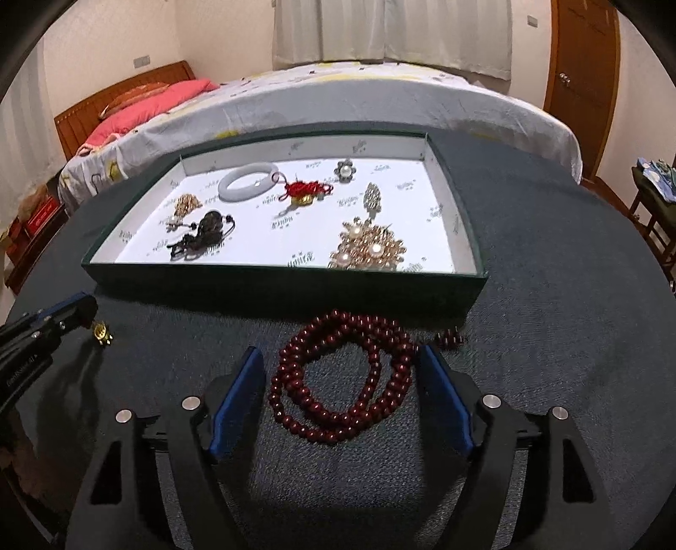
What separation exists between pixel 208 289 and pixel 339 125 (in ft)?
1.34

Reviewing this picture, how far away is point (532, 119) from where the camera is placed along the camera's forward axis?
0.35 m

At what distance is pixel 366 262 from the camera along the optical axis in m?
0.16

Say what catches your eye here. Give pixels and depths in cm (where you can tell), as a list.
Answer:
- green box [274, 292]: 13.7 cm
- white bangle [249, 180]
- dark red bead string [342, 381]

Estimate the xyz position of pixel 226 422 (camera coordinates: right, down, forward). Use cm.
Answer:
(-3.6, 4.3, 6.7)

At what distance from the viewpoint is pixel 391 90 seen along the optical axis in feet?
1.30

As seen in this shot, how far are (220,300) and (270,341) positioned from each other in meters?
0.05

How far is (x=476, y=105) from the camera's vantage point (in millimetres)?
371

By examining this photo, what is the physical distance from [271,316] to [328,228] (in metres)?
0.08

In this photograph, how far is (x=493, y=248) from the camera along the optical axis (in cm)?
17.1

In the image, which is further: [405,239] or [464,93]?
[464,93]

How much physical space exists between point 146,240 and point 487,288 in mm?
309

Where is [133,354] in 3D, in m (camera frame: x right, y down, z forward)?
(-0.144, 0.049, 0.132)

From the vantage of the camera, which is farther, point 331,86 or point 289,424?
point 331,86

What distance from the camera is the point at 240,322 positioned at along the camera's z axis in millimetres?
146

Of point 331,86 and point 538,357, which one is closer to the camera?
point 538,357

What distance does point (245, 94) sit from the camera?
454 mm

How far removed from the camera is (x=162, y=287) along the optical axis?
15.2cm
